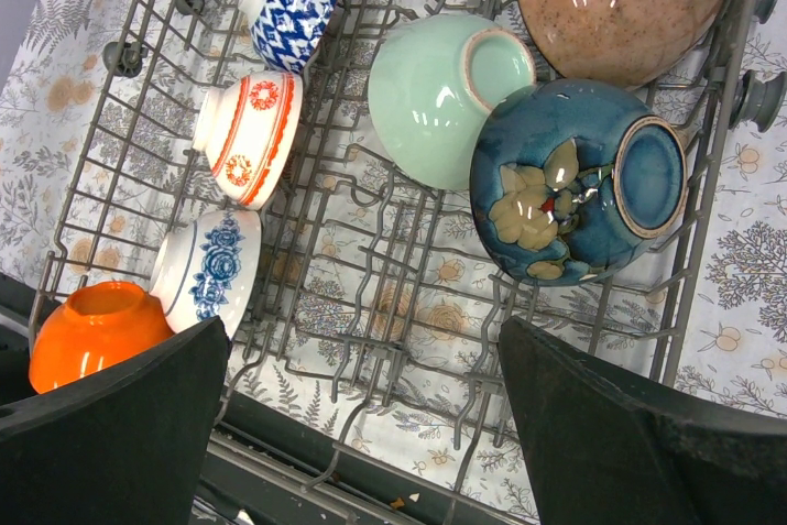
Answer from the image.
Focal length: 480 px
To line the gripper up with the bowl @ (578, 189), it needs to move 10.4cm right.
From the lens, the bowl @ (578, 189) is about 22.9cm away.
